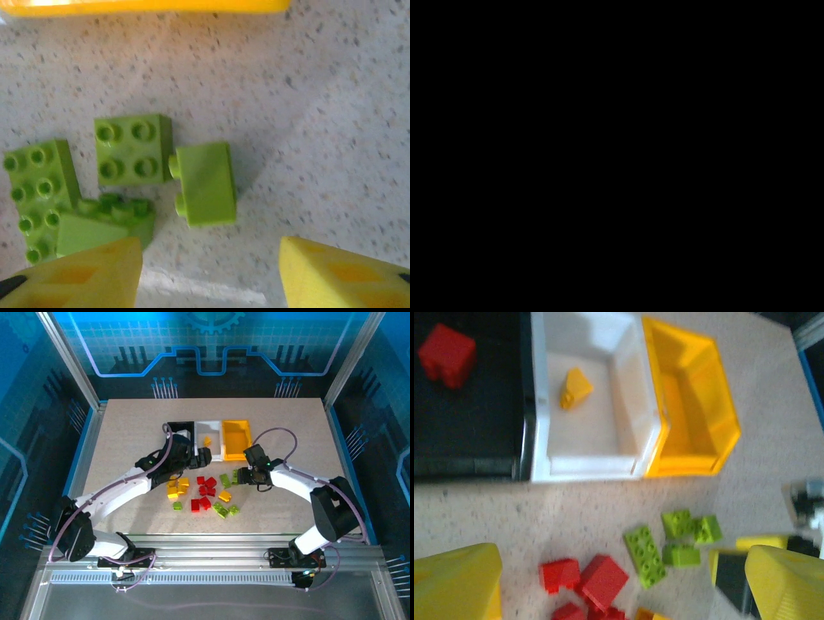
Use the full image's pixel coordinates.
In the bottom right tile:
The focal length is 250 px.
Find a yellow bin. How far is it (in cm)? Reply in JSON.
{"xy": [689, 395], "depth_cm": 37.1}
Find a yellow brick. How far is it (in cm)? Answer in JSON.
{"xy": [574, 387], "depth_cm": 27.1}
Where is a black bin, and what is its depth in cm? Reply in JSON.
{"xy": [478, 434], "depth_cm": 24.5}
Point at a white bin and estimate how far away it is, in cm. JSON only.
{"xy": [587, 466], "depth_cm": 24.8}
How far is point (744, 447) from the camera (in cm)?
42.5
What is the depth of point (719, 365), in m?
0.326
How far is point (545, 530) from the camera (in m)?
0.252
